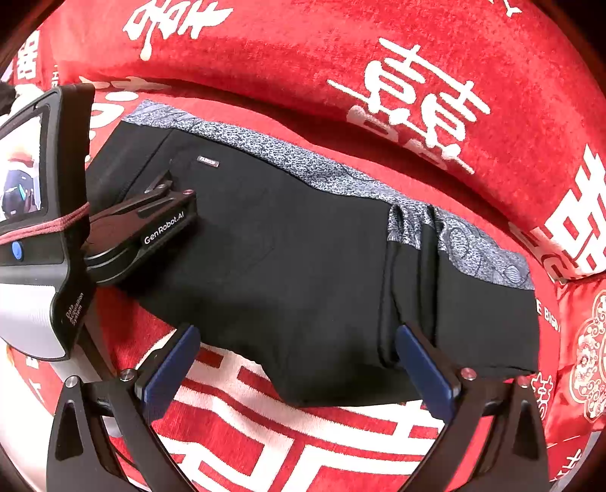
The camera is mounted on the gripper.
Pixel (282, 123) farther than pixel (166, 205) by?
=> 6 inches
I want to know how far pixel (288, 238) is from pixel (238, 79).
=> 8 inches
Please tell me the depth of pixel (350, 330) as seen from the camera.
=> 7 inches
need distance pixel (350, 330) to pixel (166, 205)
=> 6 inches
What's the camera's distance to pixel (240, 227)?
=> 7 inches
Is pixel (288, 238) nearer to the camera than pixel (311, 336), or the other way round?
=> Pixel (311, 336)
